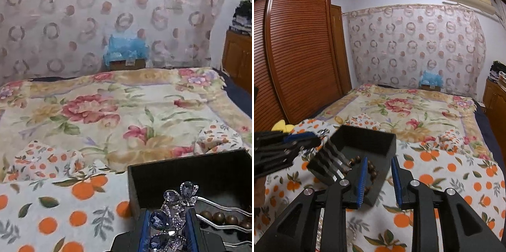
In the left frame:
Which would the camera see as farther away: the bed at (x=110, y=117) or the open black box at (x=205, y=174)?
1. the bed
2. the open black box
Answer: 1.
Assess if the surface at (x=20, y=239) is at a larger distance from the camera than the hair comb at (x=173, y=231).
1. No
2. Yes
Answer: 2.
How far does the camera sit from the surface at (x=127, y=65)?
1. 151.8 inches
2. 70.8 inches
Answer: 2.
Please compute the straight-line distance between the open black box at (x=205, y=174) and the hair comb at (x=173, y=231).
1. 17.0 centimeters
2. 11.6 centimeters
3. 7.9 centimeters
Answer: 2.
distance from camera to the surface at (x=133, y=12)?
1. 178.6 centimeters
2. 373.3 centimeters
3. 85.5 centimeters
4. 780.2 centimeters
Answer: 1.
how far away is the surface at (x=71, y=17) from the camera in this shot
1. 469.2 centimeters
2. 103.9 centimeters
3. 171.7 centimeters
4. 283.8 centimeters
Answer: 3.
